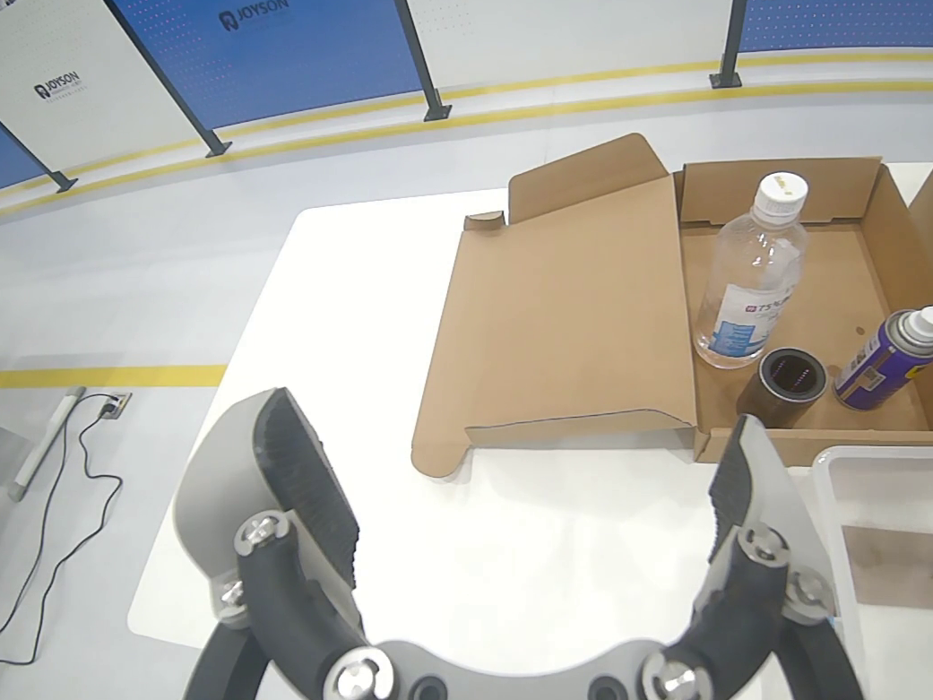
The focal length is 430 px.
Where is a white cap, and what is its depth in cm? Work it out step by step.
Location: (782, 193)
Edges: (772, 223), (788, 173)
Size in pixels = √((788 - 772)² + (223 - 173)²) = 52 px
Actual size ≈ 3.3 cm
Distance = focal length × actual size / size in pixels = 430 × 3.3 / 52 = 27.3 cm
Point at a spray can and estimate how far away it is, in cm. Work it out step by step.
Location: (910, 337)
Edges: (874, 335), (911, 378)
Size in pixels = √((911 - 874)² + (378 - 335)²) = 57 px
Actual size ≈ 4.2 cm
Distance = focal length × actual size / size in pixels = 430 × 4.2 / 57 = 31.7 cm
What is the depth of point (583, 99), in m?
2.109
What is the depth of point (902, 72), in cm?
178.1
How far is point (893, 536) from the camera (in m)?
0.326
